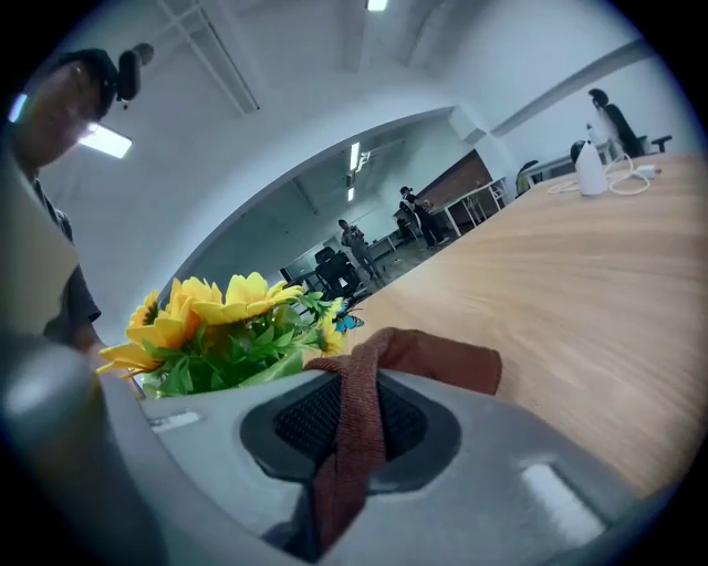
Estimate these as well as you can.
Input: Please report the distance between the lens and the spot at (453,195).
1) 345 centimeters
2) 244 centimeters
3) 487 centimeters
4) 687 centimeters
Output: 1
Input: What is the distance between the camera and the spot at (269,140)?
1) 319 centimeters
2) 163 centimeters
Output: 2
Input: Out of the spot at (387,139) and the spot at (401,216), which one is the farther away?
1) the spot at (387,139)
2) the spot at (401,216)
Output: 2
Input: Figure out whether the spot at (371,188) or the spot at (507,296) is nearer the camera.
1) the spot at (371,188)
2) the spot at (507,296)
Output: 2
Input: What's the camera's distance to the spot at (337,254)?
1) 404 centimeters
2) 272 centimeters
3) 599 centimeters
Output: 2
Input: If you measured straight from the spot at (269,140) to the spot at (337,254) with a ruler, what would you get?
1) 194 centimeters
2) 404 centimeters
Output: 1
